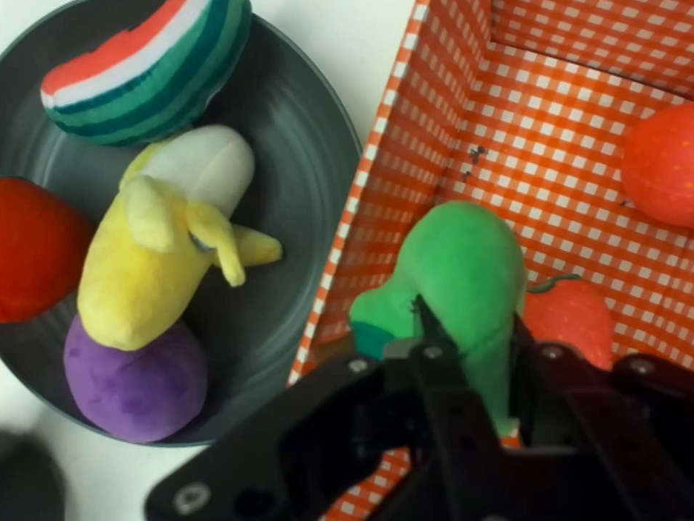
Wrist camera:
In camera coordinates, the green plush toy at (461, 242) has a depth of 153 millimeters.
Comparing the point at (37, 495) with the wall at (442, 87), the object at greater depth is the point at (37, 495).
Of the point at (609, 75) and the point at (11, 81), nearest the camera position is the point at (609, 75).
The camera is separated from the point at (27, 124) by 327 millimeters.
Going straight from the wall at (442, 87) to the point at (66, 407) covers 278 millimeters.
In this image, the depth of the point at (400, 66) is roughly 198 millimeters.
